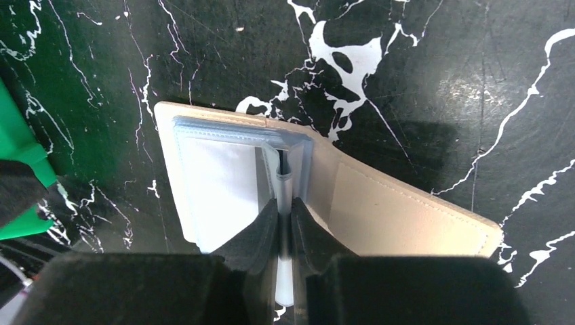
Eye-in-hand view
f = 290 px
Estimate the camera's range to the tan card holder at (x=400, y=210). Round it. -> 5 inches
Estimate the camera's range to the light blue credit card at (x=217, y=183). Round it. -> 6 inches
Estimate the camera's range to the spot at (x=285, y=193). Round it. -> 5 inches
